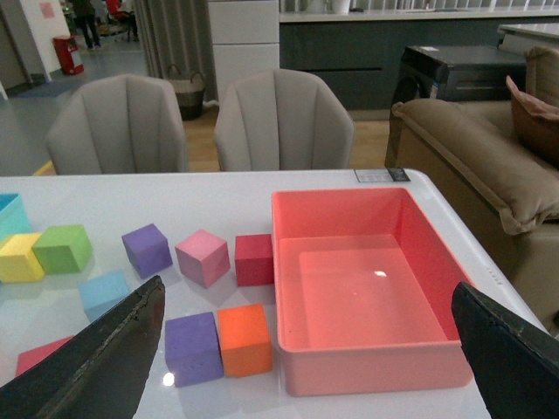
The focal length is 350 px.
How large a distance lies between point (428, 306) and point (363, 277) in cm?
10.9

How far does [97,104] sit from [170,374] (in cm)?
105.3

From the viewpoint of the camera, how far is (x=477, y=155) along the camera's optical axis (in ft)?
3.79

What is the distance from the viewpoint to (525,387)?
0.243 feet

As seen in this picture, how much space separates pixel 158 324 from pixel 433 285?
0.51m

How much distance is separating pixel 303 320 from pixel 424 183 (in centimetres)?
53.9

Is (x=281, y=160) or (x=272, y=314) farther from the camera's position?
(x=281, y=160)

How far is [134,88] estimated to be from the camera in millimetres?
1165

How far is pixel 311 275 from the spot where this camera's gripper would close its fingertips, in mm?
500

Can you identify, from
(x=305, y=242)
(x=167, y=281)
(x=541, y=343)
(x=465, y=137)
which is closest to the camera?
(x=541, y=343)

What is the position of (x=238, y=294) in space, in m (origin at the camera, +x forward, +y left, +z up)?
(0.563, 0.068, -0.131)

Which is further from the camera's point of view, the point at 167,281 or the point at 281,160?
the point at 281,160

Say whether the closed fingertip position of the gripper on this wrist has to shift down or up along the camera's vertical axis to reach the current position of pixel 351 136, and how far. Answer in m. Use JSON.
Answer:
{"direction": "up", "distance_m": 0.284}

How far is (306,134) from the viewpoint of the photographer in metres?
1.24

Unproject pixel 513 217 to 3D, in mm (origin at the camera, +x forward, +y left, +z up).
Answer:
(942, -638, -11)

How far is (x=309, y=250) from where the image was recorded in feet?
2.12

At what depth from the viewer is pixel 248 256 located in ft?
1.79

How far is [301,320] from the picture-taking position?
51.1 cm

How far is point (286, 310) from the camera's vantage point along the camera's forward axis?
52.9 cm

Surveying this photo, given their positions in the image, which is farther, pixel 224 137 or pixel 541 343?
pixel 224 137

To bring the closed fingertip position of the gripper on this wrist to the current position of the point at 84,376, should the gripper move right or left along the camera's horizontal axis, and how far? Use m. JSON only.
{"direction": "left", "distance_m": 0.045}

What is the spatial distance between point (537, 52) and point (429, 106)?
514 mm

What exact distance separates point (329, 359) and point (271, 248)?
0.744ft

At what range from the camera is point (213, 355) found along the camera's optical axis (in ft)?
1.35

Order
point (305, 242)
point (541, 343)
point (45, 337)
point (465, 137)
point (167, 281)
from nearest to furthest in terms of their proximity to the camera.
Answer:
point (541, 343)
point (45, 337)
point (167, 281)
point (305, 242)
point (465, 137)

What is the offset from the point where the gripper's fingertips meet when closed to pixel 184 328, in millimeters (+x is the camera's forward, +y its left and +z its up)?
(330, 126, -120)

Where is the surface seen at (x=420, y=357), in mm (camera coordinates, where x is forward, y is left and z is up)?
(373, -152, -155)
